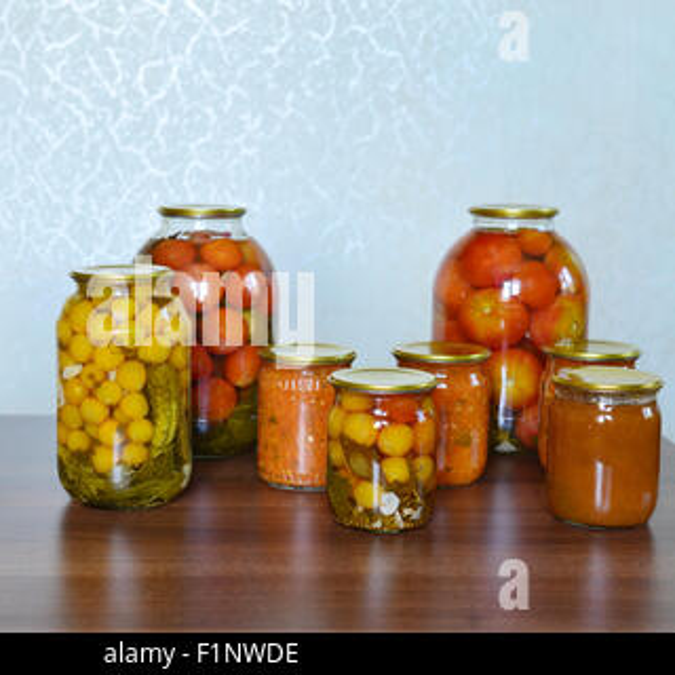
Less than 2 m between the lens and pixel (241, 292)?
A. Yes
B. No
A
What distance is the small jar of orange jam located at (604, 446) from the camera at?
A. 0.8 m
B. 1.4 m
B
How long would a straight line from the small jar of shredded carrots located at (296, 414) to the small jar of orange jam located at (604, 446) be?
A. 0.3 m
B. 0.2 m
A
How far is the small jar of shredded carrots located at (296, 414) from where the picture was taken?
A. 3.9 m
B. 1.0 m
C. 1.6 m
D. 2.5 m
C
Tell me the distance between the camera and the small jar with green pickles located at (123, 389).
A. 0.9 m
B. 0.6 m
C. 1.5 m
C
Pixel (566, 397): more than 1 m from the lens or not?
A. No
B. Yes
B
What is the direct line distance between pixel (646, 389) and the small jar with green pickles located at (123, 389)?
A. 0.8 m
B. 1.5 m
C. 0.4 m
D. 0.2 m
C
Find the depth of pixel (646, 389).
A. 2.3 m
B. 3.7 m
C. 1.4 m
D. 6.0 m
C
